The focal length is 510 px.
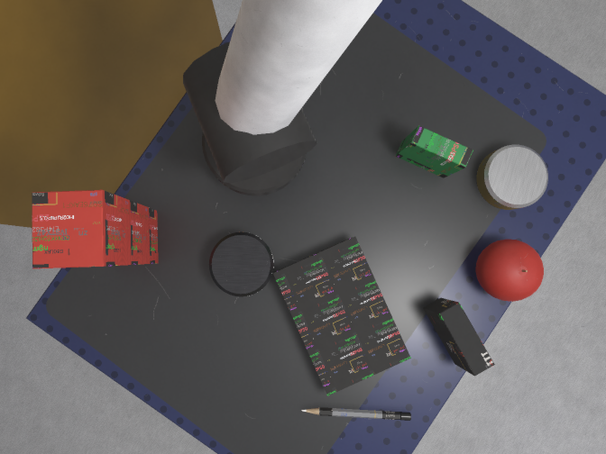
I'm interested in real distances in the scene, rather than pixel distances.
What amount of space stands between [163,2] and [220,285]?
2.469ft

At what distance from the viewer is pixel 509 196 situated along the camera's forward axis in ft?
2.259

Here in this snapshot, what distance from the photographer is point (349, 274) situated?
678 mm

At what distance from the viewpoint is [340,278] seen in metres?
0.677

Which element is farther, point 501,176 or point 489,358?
point 501,176

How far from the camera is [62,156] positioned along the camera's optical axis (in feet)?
3.667

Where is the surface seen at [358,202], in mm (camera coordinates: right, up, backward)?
(76, 34, -714)

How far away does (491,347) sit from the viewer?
1.617 metres

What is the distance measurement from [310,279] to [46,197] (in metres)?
0.338

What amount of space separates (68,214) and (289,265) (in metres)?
0.313

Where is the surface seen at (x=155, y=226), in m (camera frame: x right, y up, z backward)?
(-0.201, 0.001, -0.686)

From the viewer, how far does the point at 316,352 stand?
0.670 meters

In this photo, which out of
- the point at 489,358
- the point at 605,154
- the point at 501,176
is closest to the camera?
the point at 489,358

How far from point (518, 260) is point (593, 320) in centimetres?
120.3

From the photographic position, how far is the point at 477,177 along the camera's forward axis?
716 millimetres

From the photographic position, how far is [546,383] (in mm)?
1619

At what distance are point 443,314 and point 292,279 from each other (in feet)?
0.632

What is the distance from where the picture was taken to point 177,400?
0.685m

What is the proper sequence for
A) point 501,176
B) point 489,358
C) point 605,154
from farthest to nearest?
point 605,154 > point 501,176 > point 489,358

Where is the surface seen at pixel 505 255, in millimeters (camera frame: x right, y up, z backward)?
(251, -35, -652)

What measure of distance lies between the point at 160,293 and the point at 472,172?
461 mm
